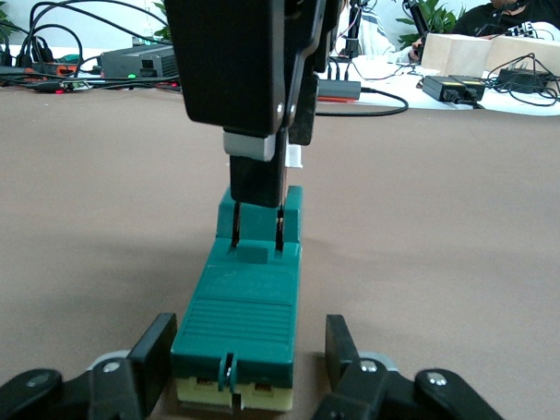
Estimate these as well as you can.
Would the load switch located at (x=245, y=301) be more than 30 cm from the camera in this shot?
No.

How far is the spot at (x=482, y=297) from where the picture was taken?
It's 19.3 cm away.

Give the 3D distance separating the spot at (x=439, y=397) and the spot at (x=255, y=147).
I get 9.9 cm.

